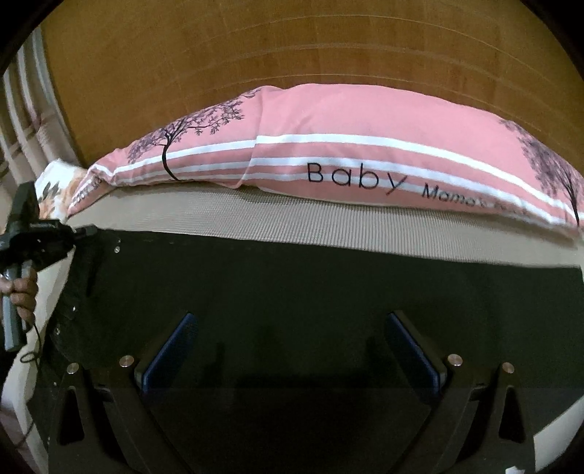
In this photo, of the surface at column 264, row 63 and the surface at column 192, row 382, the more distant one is the surface at column 264, row 63.
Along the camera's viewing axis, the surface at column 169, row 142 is 249 mm out.
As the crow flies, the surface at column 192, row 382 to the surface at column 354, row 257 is 169 mm.
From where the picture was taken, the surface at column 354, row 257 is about 188 mm away.
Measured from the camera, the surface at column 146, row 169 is 266 mm away.
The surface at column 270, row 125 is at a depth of 199 mm.
